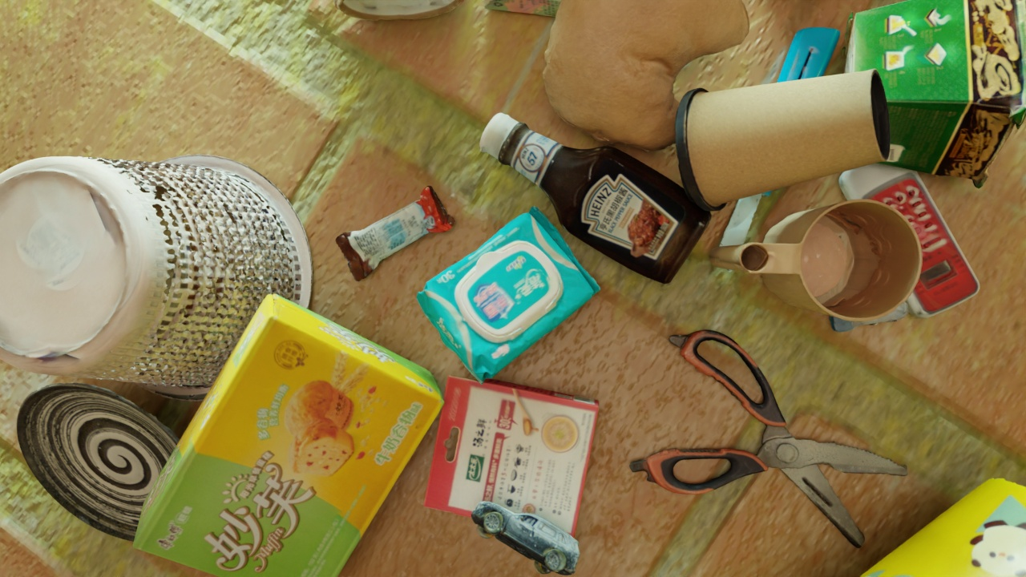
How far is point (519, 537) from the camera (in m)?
0.554
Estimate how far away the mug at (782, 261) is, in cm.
55.4
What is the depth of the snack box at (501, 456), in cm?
61.5
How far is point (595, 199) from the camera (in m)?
0.585
